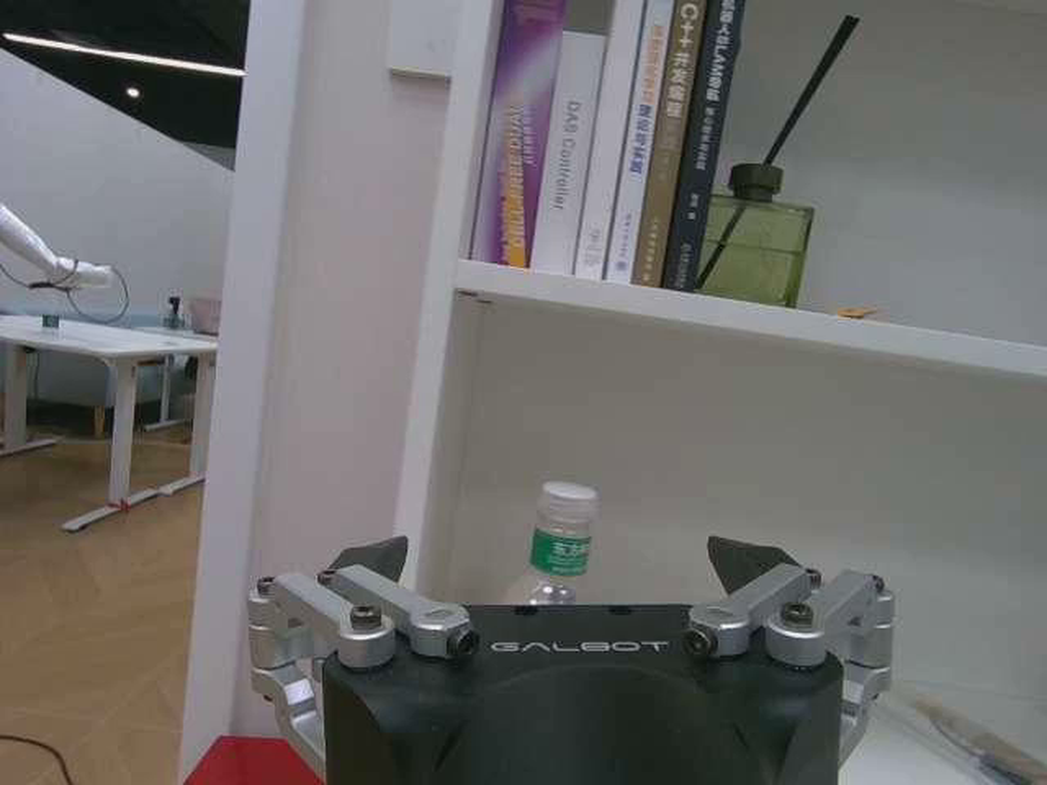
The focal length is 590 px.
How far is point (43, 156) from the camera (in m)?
3.122
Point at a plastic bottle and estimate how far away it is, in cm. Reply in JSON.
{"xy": [561, 540], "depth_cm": 37.9}
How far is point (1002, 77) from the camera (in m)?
0.530
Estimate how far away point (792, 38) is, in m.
0.531
